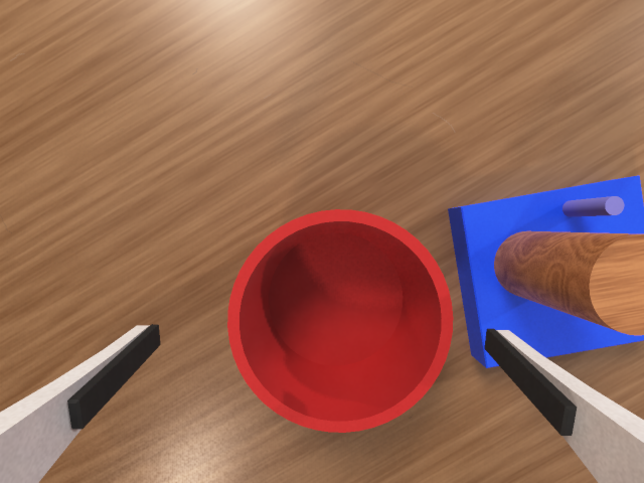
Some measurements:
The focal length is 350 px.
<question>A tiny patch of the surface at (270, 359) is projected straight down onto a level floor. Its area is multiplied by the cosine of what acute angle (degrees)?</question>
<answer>83</answer>
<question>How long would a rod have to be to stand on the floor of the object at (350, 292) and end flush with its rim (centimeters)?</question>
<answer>3.9</answer>
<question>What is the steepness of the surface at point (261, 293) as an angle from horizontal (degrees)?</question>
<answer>81</answer>
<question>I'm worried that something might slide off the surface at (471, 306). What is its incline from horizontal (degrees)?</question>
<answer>90</answer>
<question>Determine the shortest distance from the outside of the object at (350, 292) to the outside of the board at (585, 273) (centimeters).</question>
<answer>2.2</answer>
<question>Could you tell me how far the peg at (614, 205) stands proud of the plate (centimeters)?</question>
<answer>2.3</answer>
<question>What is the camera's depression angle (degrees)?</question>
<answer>87</answer>
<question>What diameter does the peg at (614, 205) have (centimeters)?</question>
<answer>0.7</answer>
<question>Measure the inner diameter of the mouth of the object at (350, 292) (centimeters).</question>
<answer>7.2</answer>
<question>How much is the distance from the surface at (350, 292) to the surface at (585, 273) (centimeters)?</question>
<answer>9.0</answer>
